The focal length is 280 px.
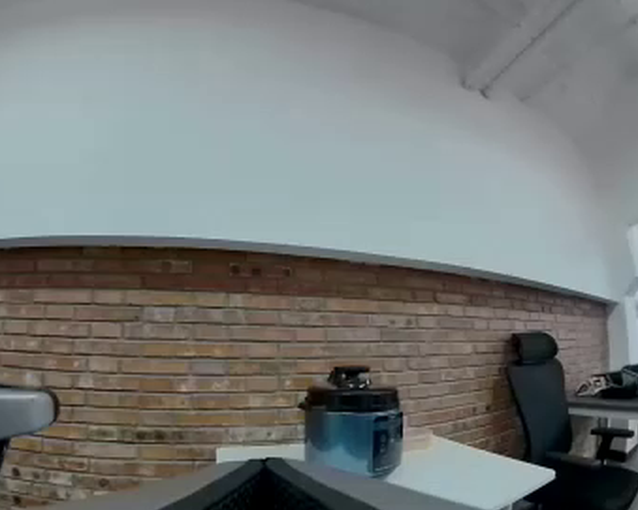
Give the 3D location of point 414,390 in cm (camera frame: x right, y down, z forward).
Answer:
(41.8, 54.0, 108.9)

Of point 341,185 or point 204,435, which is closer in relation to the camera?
point 204,435

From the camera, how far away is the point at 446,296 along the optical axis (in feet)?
4.313

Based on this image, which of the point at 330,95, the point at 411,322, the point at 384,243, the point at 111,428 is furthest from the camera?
the point at 330,95

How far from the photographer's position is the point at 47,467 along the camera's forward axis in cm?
49.8

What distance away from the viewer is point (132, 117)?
91.7 centimetres

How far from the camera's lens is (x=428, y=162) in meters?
1.368

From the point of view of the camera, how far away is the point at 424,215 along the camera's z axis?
1228 mm

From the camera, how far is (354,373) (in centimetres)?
70.5

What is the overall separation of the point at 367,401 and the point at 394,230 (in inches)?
27.59

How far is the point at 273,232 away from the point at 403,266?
57.3cm

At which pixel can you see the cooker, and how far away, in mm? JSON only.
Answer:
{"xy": [352, 422], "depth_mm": 576}

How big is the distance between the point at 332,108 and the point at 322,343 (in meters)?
1.007

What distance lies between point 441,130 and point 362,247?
94.5 centimetres

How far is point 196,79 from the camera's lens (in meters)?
1.079

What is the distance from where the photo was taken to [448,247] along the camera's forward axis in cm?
122.3

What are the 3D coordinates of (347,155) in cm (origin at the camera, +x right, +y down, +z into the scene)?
(11.9, -40.5, 118.5)
